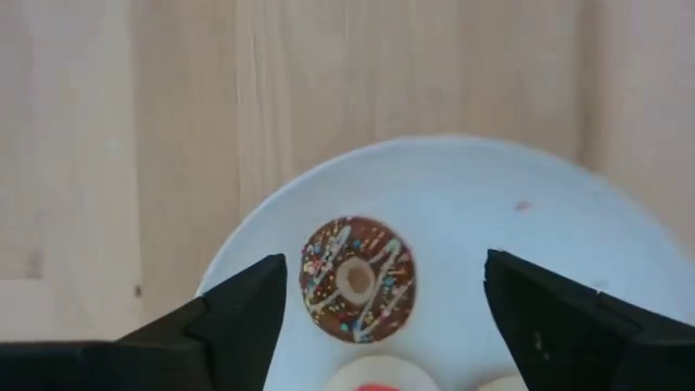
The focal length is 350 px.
To place the white plate at x=510, y=217 at the horizontal centre of the image, should we move it left or right?
=> left
Could you check if the tiny brown sprinkled donut at x=358, y=279 is to the left or right of the white plate at x=510, y=217 in this image?
=> left
In the image, should the tiny brown sprinkled donut at x=358, y=279 move up or down to reach the white plate at x=510, y=217?
=> up
